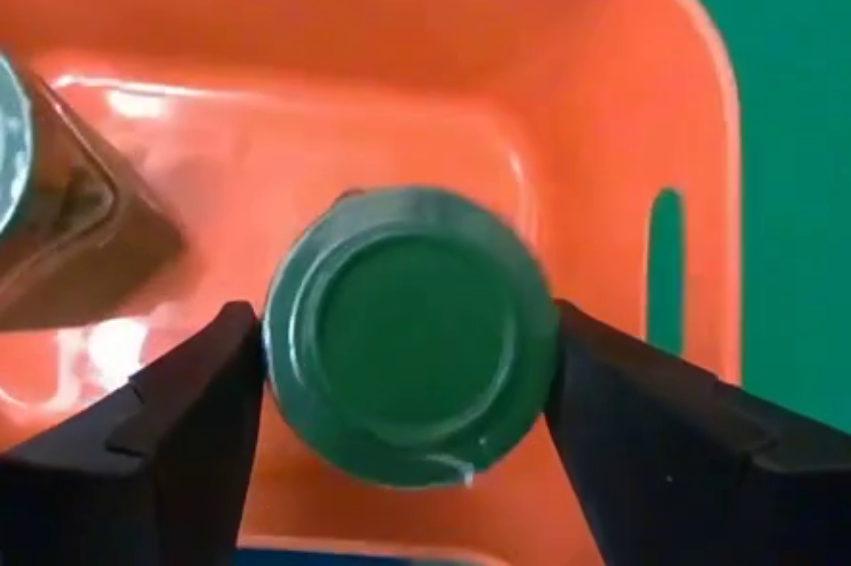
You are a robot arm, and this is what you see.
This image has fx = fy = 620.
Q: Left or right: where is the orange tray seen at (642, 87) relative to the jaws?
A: Looks like right.
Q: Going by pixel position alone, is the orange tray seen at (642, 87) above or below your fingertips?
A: The orange tray seen at (642, 87) appears above the fingertips in the camera image.
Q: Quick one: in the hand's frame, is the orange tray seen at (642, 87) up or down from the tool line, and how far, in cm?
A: Go 3.5cm up.
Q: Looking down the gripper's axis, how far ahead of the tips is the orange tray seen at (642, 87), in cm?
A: Estimated 6.5cm.
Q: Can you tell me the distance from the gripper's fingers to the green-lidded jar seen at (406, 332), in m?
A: Close to 0.023m.
